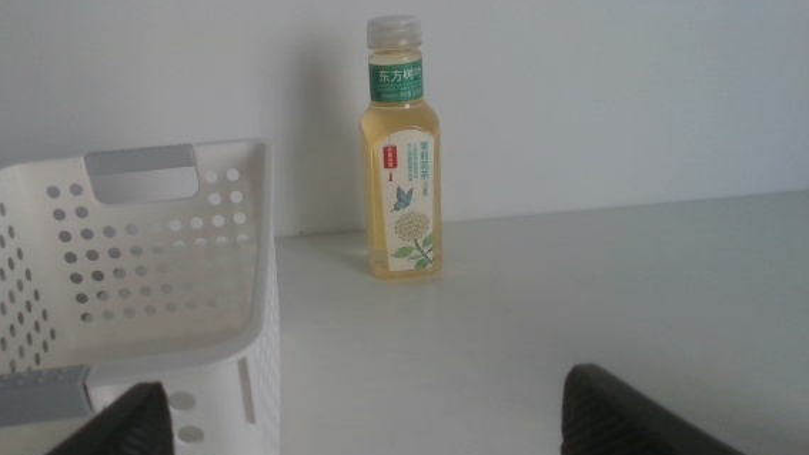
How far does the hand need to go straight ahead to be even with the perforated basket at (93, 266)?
Something like 33.6 centimeters.

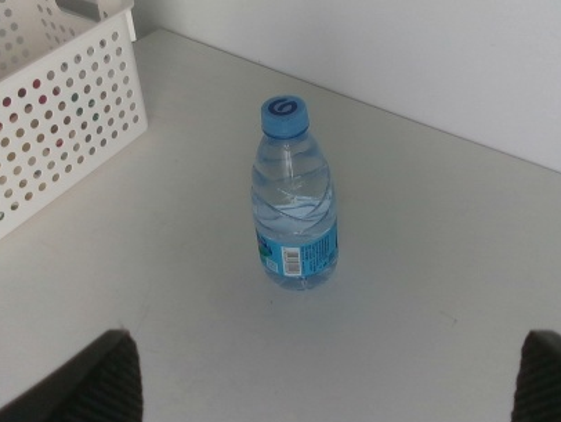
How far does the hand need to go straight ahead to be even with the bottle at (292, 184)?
Something like 31.6 centimeters.

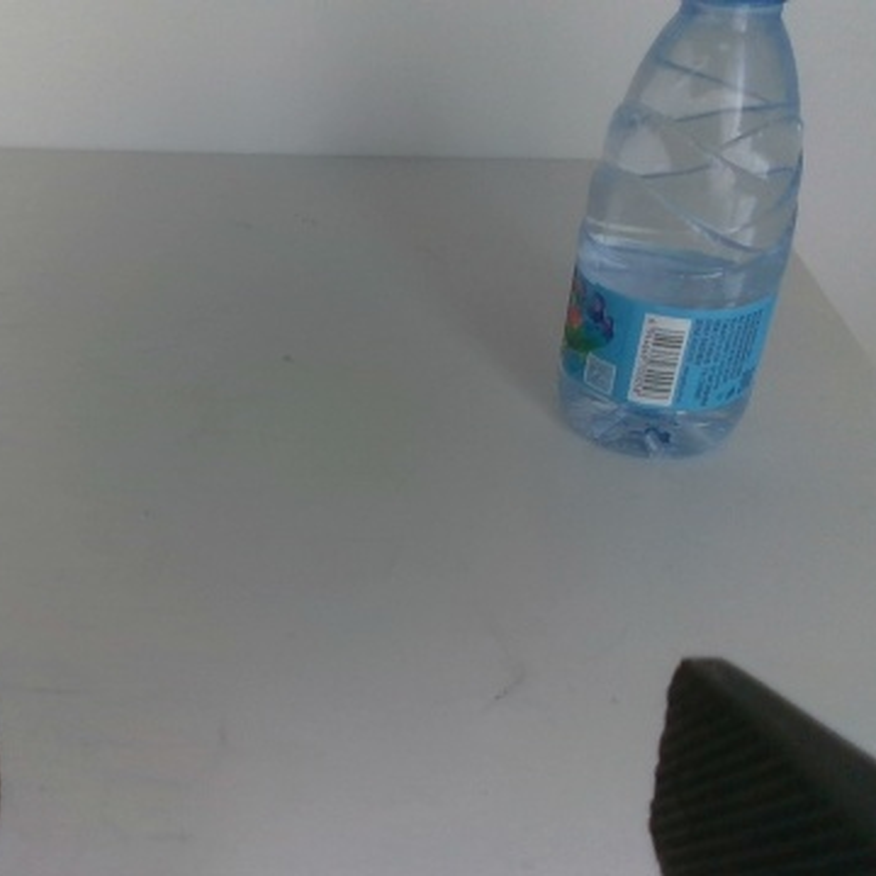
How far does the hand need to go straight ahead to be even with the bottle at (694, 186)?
Something like 23.5 centimeters.

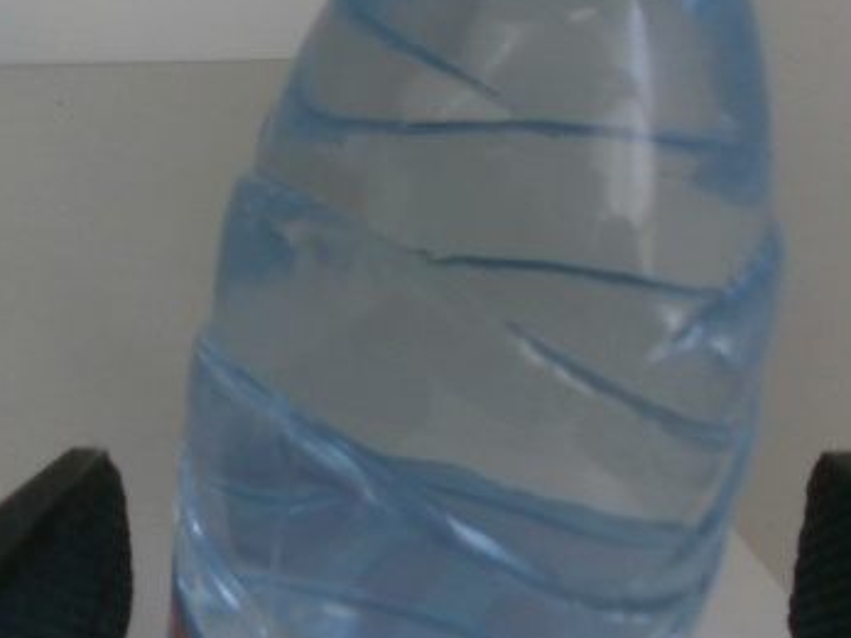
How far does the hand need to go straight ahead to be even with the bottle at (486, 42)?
Something like 29.1 centimeters.

